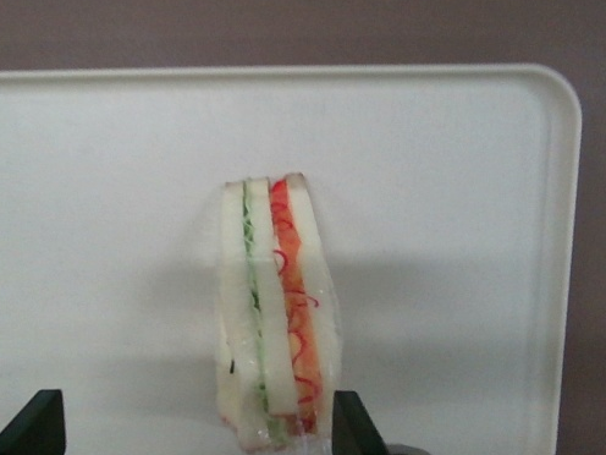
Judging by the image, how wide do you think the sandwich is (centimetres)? 5.3
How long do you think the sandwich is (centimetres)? 13.3
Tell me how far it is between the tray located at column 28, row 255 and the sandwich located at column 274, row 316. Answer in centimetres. 16.4
